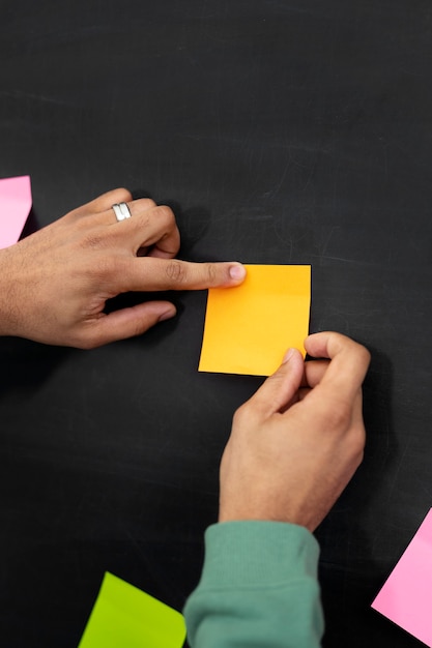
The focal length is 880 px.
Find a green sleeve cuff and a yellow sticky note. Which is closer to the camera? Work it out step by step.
Green sleeve cuff: pixel (257, 554), depth ~ 54.4 cm
Yellow sticky note: pixel (257, 320), depth ~ 66.4 cm
Comparison: 54.4 < 66.4
Closer to the camera: green sleeve cuff
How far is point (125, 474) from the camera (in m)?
0.69
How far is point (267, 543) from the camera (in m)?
0.55
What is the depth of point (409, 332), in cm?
63.8
